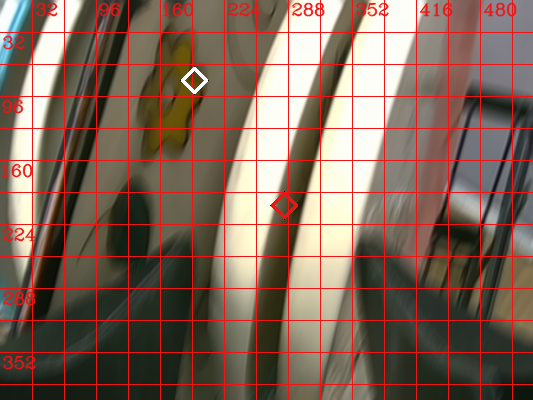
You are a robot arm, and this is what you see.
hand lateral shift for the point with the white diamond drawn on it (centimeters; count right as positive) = -2.2
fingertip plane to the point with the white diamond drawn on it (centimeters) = 4.0
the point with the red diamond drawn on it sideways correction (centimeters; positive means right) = 0.4
